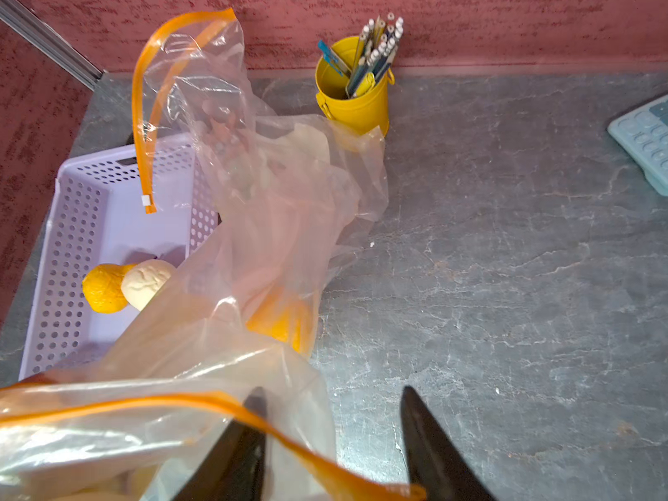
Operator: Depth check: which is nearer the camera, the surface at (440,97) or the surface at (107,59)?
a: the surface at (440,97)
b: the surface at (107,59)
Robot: a
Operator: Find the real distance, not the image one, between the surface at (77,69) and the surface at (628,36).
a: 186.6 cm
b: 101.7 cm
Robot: b
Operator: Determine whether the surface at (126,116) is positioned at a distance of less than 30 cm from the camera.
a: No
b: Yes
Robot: a
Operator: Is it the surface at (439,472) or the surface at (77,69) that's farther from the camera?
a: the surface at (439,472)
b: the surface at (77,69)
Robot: b
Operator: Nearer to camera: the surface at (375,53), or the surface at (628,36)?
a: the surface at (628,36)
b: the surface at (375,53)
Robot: b
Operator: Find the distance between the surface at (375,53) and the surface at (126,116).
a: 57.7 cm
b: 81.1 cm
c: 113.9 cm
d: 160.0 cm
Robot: a
